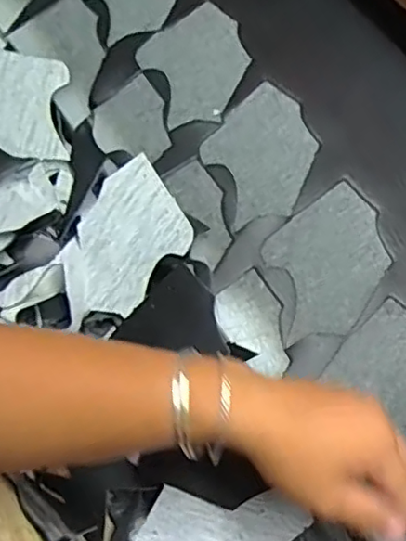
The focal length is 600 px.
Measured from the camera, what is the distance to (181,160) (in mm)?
538

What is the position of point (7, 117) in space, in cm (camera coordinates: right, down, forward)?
(-17.3, -13.5, 57.4)

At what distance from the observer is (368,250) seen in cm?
49.0

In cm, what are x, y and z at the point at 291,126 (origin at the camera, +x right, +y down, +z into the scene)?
(7.9, -12.6, 54.8)

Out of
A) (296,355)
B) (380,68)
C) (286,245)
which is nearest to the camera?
(296,355)

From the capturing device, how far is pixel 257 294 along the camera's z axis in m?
0.482

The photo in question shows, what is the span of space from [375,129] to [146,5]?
0.248 meters

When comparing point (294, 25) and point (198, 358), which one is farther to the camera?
point (294, 25)

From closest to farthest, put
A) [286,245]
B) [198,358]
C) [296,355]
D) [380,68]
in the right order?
[198,358] → [296,355] → [286,245] → [380,68]

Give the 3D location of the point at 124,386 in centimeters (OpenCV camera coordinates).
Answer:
(-4.4, 6.6, 34.1)

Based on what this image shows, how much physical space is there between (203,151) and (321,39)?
0.585 feet

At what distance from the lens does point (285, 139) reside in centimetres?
54.5

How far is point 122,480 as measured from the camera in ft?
1.425

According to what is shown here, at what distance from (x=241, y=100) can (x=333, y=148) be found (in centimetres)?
9.4

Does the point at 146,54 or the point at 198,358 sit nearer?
the point at 198,358

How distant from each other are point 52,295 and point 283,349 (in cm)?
19.7

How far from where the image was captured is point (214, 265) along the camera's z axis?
49.3cm

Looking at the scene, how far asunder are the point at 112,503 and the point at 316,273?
0.236 meters

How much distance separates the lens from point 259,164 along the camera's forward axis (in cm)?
53.4

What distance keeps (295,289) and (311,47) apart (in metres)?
0.267

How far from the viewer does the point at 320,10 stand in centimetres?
60.6

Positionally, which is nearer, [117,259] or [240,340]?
[240,340]

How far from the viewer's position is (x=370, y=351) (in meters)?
0.455
